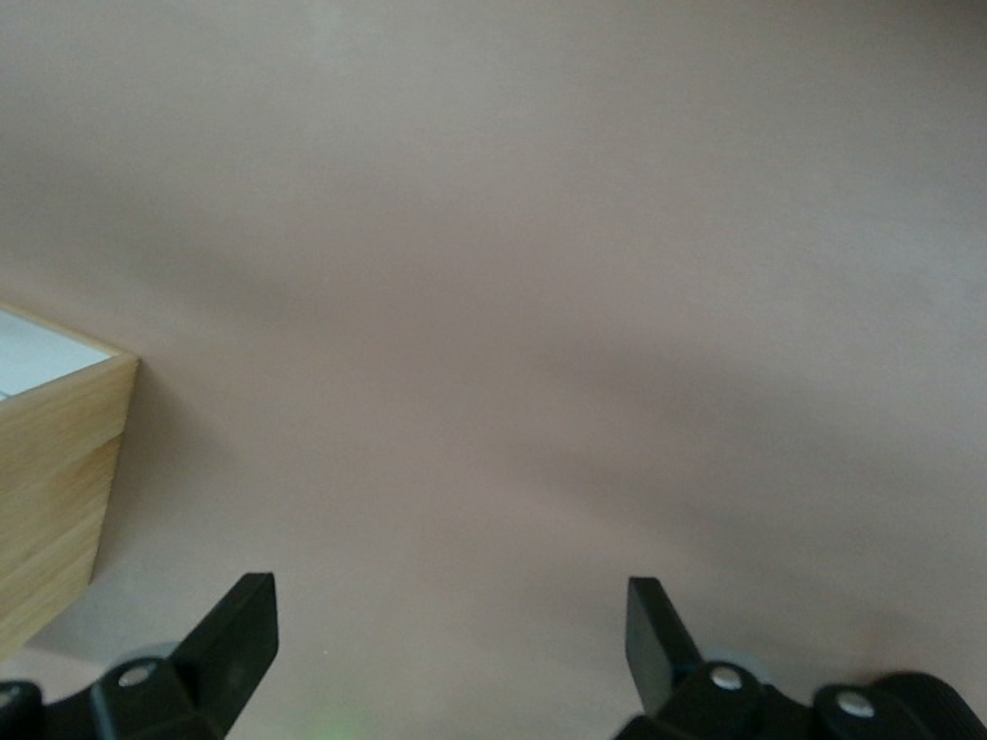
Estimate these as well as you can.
Q1. What forward advance puts the fingertips level with the box at pixel 64,480?
a) 293 mm b) 512 mm
A1. a) 293 mm

Q2. State whether the box at pixel 64,480 appears left or right of the gripper.
a) left b) right
A2. a) left

